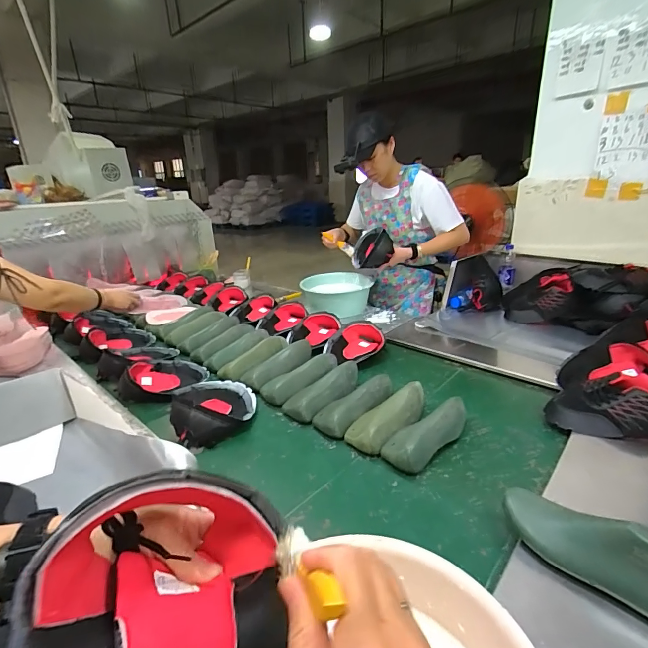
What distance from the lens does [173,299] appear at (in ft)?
5.407

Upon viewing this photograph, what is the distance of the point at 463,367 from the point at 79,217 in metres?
1.889

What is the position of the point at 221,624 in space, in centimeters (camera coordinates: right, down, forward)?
(-7.3, 21.5, 26.9)

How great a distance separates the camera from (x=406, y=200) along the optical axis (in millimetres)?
1561

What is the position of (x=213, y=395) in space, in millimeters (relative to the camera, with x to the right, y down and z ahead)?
(-293, 190, 1002)

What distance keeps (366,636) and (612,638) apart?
0.490 meters

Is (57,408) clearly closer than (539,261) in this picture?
Yes

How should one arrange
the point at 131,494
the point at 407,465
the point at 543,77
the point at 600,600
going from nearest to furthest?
the point at 131,494 < the point at 600,600 < the point at 407,465 < the point at 543,77

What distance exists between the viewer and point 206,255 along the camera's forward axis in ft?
8.026

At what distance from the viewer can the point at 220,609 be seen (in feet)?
0.903

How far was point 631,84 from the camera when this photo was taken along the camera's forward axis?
1.321 meters

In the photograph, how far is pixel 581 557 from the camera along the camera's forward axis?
0.512 metres

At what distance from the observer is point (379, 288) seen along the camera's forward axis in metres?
1.719

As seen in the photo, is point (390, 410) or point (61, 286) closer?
point (390, 410)

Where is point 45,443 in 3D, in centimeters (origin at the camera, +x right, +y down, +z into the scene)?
(-64.6, 27.6, 87.6)

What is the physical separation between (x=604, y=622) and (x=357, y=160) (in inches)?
56.07

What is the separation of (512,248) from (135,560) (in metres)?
1.773

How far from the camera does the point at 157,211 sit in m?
2.209

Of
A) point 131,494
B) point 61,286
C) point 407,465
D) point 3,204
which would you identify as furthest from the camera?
point 3,204

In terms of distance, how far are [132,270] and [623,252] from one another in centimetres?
242.4

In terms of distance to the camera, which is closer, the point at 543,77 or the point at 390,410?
the point at 390,410

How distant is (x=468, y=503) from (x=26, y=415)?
0.959m

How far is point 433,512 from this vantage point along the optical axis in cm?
67.1
